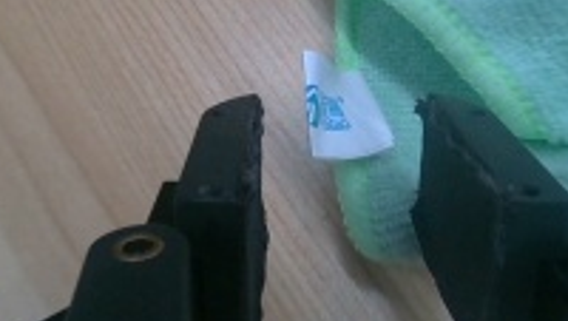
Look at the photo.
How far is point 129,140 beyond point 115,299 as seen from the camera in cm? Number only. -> 9
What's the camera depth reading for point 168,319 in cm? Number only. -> 6
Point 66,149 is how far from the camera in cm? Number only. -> 15
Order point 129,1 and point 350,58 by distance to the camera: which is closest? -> point 350,58
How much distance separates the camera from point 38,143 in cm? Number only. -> 15
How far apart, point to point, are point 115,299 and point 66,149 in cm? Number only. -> 10
